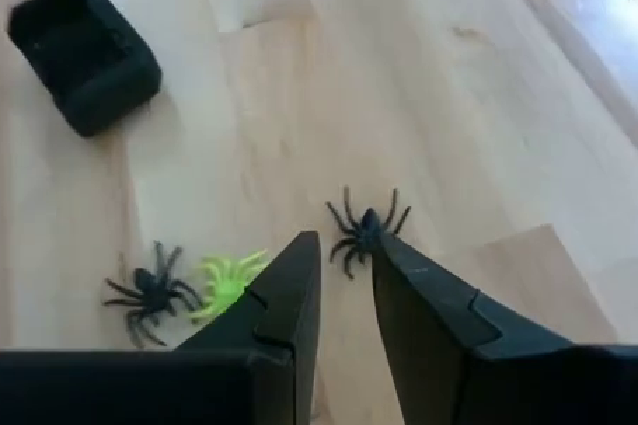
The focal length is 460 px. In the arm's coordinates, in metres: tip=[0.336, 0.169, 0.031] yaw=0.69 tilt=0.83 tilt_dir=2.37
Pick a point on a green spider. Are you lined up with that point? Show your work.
Green spider: at (233, 274)
Where the gripper would land if lowered vertically: (362, 298)
Offset right in the picture ≈ -0.041 m
Offset up in the picture ≈ 0.009 m
Picture right, in the arm's axes = (cos(yaw), sin(yaw)) = (cos(0.69), sin(0.69)) = (0.771, 0.637)
Picture up, in the arm's axes = (-sin(yaw), cos(yaw)) = (-0.637, 0.771)
Move = offset right * picture right + offset up * picture up = -0.041 * (0.771, 0.637) + 0.009 * (-0.637, 0.771) = (-0.037, -0.019) m
Target = tip + move = (0.336, 0.169) + (-0.037, -0.019) = (0.299, 0.150) m
Distance to move = sqrt((-0.037)^2 + (-0.019)^2) = 0.042 m
Lined up (within 0.02 m)? 0.042 >= 0.02, so no
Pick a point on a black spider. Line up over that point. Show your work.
Black spider: at (363, 232)
Where the gripper would land if lowered vertically: (362, 298)
Offset right in the picture ≈ 0.001 m
Offset up in the picture ≈ 0.022 m
Picture right, in the arm's axes = (cos(yaw), sin(yaw)) = (cos(0.69), sin(0.69)) = (0.771, 0.637)
Picture up, in the arm's axes = (-sin(yaw), cos(yaw)) = (-0.637, 0.771)
Move = offset right * picture right + offset up * picture up = 0.001 * (0.771, 0.637) + 0.022 * (-0.637, 0.771) = (-0.013, 0.018) m
Target = tip + move = (0.336, 0.169) + (-0.013, 0.018) = (0.323, 0.187) m
Distance to move = sqrt((-0.013)^2 + 0.018^2) = 0.022 m
Lined up to begin with (within 0.02 m)? 0.022 >= 0.02, so no
